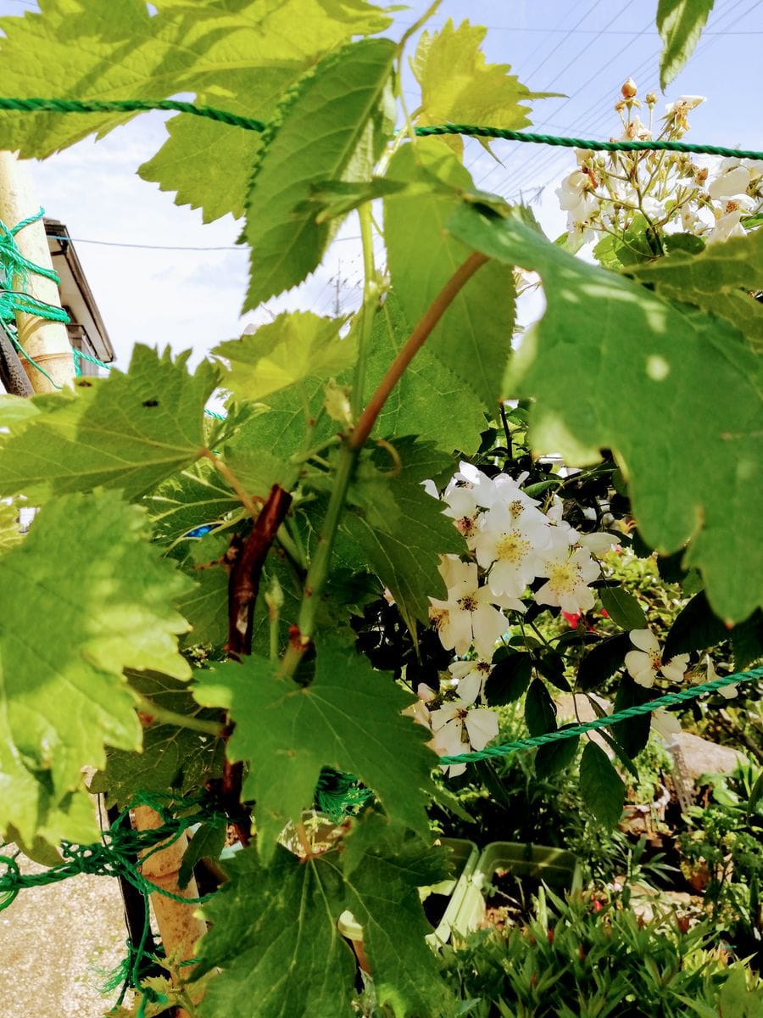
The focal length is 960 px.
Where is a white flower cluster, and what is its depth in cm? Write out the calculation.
Position in the image: (498, 590)
Edges: (452, 770), (525, 474)
Apparent size = sqrt((525 - 452)^2 + (770 - 474)^2) = 305 px
True size: about 22.6 cm
Depth = focal length * true size / apparent size = 960 * 22.6 / 305 = 71.1 cm
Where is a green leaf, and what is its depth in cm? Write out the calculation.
Position in the image: (311, 159)
Edges: (244, 310), (372, 39)
Apparent size = sqrt((372 - 244)^2 + (310 - 39)^2) = 300 px
True size: about 12.4 cm
Depth = focal length * true size / apparent size = 960 * 12.4 / 300 = 39.7 cm
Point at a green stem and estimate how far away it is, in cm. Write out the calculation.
Position in the image: (352, 456)
Edges: (279, 670), (471, 254)
Apparent size = sqrt((471 - 279)^2 + (670 - 254)^2) = 458 px
True size: about 20.7 cm
Depth = focal length * true size / apparent size = 960 * 20.7 / 458 = 43.4 cm
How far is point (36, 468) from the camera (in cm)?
44.0
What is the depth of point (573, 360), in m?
0.339
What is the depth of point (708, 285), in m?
0.392
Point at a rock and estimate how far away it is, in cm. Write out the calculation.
Position in the image: (707, 755)
Edges: (678, 747), (744, 763)
Apparent size = sqrt((744 - 678)^2 + (763 - 747)^2) = 68 px
True size: about 17.1 cm
Depth = focal length * true size / apparent size = 960 * 17.1 / 68 = 241.4 cm
